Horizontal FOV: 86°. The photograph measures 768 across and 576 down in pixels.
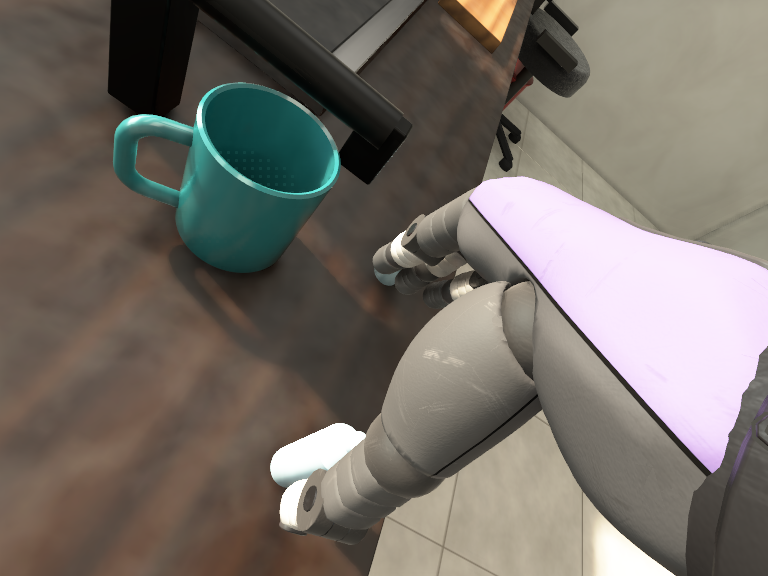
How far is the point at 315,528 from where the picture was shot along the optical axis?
113mm

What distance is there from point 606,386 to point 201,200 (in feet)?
0.773

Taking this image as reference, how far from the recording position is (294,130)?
0.276m

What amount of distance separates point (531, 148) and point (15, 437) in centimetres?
308.3

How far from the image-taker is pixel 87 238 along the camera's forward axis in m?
0.252

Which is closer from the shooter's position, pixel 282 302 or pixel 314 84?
pixel 314 84

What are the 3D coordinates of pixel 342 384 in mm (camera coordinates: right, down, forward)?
(-30, 70, 299)

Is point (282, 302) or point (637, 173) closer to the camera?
point (282, 302)

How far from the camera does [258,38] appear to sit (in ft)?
0.779

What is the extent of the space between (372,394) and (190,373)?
0.415ft

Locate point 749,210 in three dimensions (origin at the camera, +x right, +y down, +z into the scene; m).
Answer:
(2.794, -0.592, 3.158)

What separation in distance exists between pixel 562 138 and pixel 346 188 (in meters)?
3.330

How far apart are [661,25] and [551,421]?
11.198 ft

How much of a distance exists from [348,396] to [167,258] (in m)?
0.154

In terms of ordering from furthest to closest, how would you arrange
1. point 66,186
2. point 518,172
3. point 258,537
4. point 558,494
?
1. point 518,172
2. point 558,494
3. point 66,186
4. point 258,537

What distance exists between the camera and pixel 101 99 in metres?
0.299

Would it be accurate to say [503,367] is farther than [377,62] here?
No

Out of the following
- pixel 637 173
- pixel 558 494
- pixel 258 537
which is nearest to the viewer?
pixel 258 537

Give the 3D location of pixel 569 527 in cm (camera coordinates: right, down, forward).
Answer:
(67.9, 87.7, 151.2)

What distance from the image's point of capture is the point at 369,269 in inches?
14.27

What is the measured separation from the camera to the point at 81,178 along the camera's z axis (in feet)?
0.873

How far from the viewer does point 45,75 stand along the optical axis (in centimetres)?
28.4

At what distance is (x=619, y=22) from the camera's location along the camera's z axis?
8.529ft
